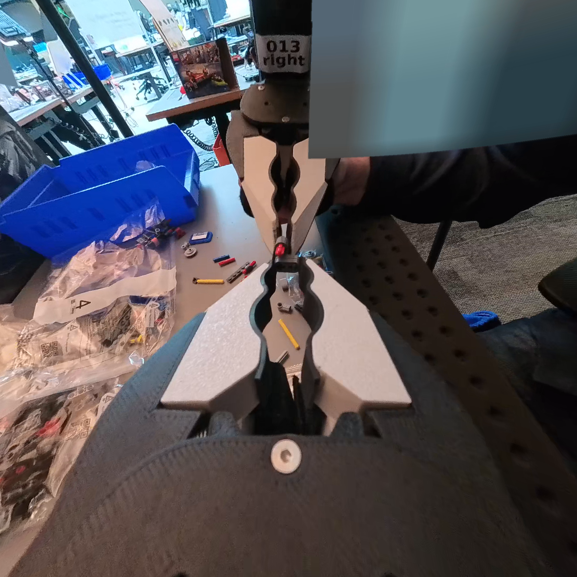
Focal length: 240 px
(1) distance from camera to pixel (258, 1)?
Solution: 14.7 centimeters
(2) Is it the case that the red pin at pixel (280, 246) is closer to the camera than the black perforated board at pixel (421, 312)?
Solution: Yes
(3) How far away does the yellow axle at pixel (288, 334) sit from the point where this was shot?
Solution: 25.1 centimeters
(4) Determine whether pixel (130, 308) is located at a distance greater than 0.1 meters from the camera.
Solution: Yes
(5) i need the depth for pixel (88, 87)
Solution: 250.9 centimeters
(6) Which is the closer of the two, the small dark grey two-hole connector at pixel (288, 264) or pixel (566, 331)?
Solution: The small dark grey two-hole connector at pixel (288, 264)
